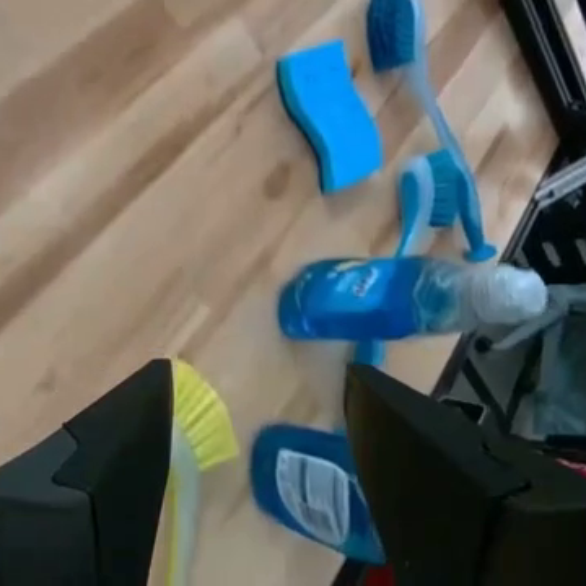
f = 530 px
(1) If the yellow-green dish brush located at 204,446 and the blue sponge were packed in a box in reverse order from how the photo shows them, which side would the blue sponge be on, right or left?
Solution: Left.
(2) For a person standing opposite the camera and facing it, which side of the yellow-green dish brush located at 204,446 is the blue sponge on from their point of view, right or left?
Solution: Left.
